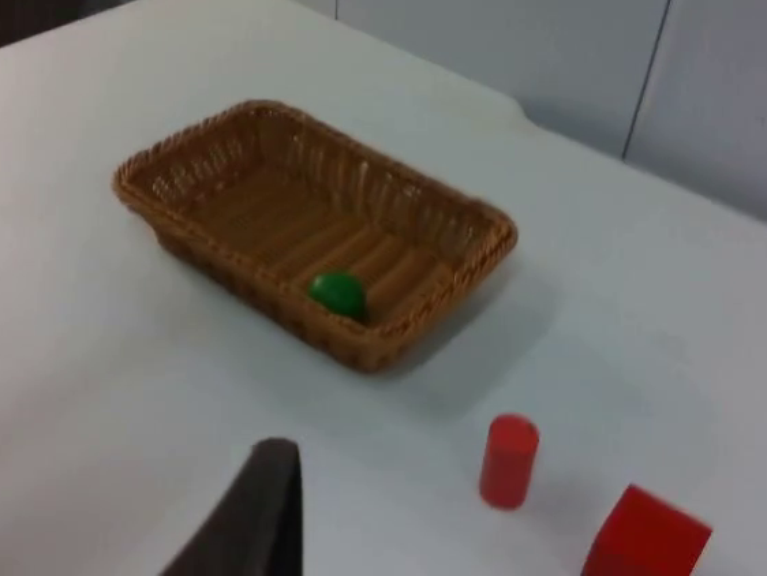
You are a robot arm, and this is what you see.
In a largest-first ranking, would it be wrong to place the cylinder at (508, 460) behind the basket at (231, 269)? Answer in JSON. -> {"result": "no"}
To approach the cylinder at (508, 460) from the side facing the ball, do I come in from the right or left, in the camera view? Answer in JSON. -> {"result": "left"}
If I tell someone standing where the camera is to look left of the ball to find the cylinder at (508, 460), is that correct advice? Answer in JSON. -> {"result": "no"}
